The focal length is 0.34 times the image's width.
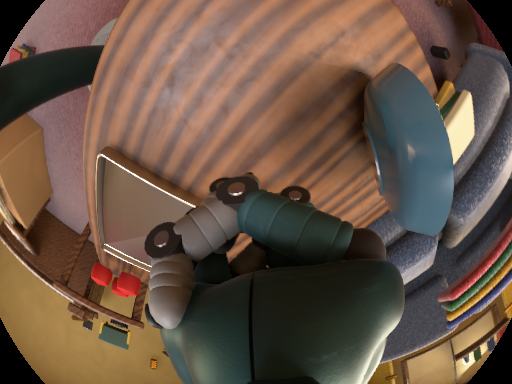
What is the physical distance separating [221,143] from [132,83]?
203mm

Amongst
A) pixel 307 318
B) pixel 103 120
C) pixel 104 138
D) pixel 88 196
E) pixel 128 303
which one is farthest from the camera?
pixel 128 303

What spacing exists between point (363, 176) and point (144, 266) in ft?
2.78

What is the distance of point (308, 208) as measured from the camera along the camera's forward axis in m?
0.06

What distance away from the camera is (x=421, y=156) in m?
0.10

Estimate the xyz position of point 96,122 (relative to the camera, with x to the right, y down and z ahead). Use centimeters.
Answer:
(-33.2, -14.4, 22.6)

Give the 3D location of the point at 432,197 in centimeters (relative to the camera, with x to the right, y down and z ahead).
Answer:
(16.9, 0.5, 10.2)

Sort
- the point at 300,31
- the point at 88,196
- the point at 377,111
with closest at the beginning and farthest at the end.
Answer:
1. the point at 377,111
2. the point at 300,31
3. the point at 88,196

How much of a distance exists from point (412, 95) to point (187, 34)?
29.6 centimetres

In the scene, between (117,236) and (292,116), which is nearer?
(292,116)

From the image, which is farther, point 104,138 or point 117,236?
point 117,236

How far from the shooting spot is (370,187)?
1.239 feet

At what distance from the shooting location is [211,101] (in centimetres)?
24.2

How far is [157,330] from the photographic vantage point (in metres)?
2.08

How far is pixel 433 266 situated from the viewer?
0.58 meters

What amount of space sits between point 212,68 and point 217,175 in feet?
0.66

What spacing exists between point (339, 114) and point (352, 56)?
11.2 centimetres

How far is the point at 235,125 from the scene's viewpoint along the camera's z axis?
0.894 feet

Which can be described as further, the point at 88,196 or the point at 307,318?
the point at 88,196

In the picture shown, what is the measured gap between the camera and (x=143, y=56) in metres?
0.17

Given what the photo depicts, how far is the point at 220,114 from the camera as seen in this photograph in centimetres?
25.8

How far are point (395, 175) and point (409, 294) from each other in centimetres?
115.1

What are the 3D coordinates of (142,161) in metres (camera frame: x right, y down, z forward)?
(-0.236, -0.064, 0.300)
